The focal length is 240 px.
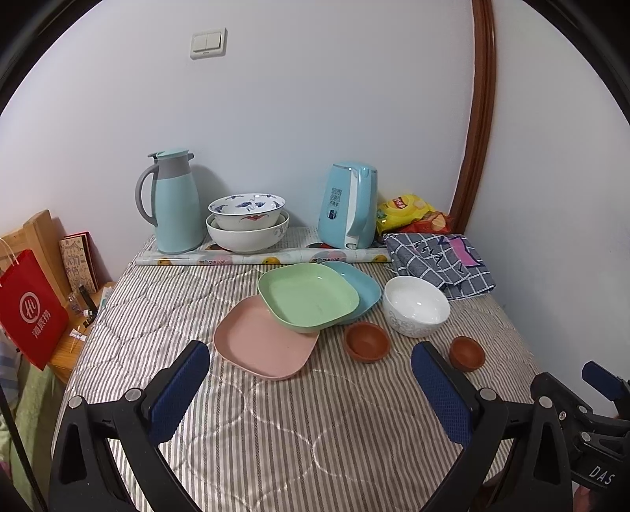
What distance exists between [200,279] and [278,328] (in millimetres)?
208

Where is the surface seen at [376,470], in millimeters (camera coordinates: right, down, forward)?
(76, 228, 205)

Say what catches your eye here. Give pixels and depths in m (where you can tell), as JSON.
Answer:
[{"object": "white bowl", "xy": [416, 305], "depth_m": 0.408}, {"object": "red bag", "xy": [32, 311]}, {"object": "teal thermos", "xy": [173, 207], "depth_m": 0.456}, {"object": "green plate", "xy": [309, 301], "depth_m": 0.385}, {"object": "blue kettle", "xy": [349, 211], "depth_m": 0.515}, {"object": "folded checked cloth", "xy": [437, 262], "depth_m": 0.505}]

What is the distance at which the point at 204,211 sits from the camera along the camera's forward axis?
0.607 metres

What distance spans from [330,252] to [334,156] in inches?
10.67

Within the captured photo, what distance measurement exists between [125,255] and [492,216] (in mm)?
1173

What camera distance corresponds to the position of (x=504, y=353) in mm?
344

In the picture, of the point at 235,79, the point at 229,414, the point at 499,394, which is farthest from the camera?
the point at 235,79

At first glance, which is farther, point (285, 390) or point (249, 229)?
point (249, 229)

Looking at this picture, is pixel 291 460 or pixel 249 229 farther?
pixel 249 229

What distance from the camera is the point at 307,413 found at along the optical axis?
0.267 m

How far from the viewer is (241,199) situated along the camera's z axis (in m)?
0.588

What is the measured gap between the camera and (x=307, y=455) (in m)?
0.222

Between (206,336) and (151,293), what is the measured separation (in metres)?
0.173

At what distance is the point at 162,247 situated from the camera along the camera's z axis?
1.634 ft

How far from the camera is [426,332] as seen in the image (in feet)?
1.120

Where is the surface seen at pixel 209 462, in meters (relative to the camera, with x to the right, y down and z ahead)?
(-0.116, 0.215, 0.196)

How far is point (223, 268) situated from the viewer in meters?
0.487
